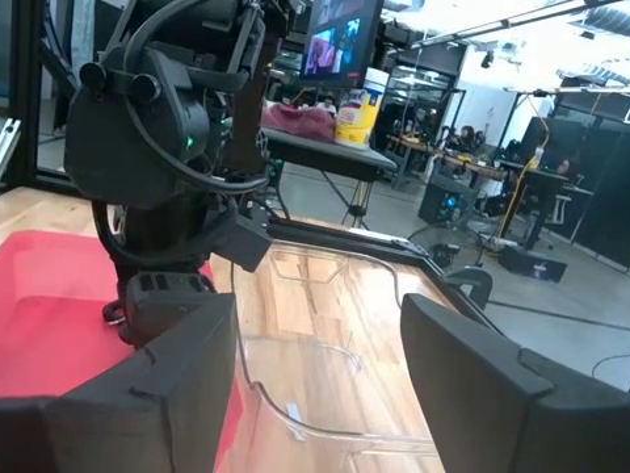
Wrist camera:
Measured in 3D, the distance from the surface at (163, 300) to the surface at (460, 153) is 5103 mm.
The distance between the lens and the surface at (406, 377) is 456 mm.
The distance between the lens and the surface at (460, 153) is 4944 mm.
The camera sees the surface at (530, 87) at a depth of 5028 mm.
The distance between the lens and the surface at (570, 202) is 5015 mm.
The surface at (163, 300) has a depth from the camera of 236 mm.
